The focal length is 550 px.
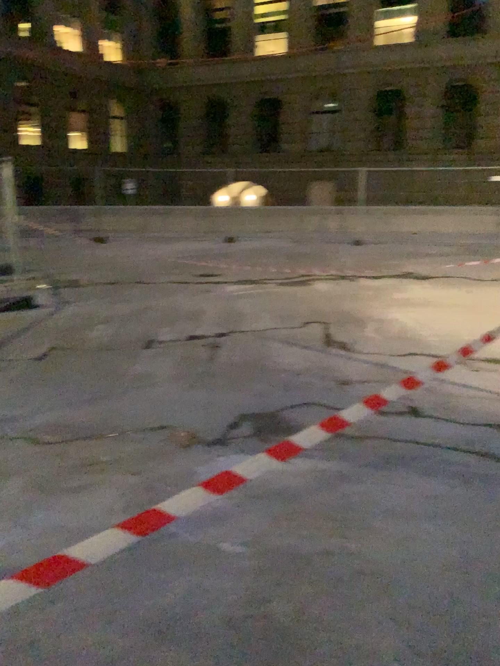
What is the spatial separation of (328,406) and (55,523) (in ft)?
7.04

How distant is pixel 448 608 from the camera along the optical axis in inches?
83.3

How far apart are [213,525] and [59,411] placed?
1858 millimetres

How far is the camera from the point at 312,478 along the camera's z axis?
3.07m

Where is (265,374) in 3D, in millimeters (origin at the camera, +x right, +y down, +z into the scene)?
(143, 421, 4746)

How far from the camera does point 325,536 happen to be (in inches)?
101

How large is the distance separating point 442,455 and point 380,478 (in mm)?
502

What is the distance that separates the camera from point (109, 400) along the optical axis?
13.9ft

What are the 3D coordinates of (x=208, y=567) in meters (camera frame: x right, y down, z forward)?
(-0.17, 1.04, 2.38)

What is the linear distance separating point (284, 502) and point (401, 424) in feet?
3.97

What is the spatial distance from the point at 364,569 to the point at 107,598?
1.07m

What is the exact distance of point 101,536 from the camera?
3.42 ft

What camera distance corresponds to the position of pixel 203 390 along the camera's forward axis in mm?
4418

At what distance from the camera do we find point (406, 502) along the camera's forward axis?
2838 millimetres

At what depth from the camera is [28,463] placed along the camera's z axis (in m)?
3.29

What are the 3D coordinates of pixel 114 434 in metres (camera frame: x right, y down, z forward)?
(-0.89, 0.72, 3.67)

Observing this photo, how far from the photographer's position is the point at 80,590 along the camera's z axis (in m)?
2.27

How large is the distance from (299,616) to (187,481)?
1140 mm
